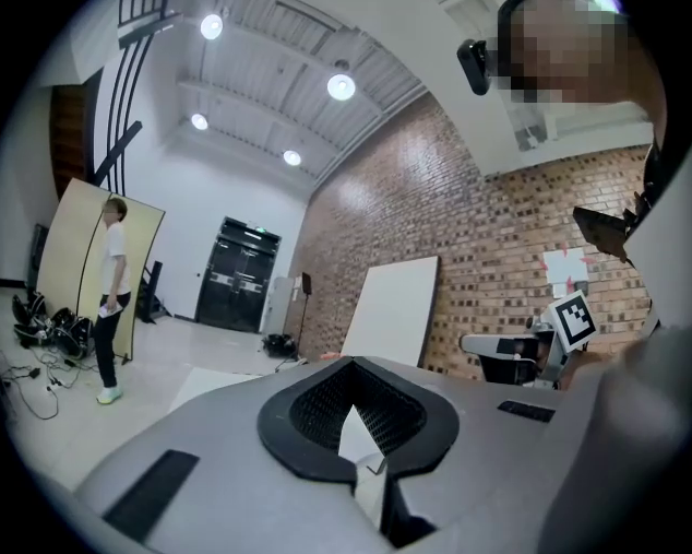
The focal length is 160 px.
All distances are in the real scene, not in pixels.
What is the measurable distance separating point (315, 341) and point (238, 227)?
4225mm

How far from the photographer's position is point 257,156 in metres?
4.646

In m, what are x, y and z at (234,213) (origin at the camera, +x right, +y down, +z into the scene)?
(-3.452, -1.944, 4.359)

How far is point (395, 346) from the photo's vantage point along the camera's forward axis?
4.085ft

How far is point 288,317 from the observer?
4.129 meters

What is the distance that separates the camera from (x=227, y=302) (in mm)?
4224

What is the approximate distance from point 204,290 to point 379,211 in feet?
16.171

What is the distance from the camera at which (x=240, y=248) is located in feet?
14.861

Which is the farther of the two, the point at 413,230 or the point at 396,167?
the point at 396,167

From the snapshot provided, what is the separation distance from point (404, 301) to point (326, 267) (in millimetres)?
1970

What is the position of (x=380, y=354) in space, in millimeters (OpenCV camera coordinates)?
(292, 667, 1320)

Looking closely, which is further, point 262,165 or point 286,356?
point 262,165

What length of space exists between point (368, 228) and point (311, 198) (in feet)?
14.434

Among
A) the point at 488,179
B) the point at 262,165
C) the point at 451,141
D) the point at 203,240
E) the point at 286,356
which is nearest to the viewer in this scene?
the point at 488,179

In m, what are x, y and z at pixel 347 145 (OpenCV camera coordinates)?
(0.026, -3.715, 3.943)

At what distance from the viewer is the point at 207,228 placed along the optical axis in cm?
390.5

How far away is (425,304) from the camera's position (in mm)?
1221

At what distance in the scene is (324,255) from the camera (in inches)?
132.28

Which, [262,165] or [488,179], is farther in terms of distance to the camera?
[262,165]

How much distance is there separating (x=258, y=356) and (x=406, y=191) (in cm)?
379.0

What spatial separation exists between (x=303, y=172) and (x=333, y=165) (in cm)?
163.2

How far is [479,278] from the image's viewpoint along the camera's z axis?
104.8 cm

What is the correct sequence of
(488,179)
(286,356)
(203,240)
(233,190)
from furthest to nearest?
(233,190), (203,240), (286,356), (488,179)
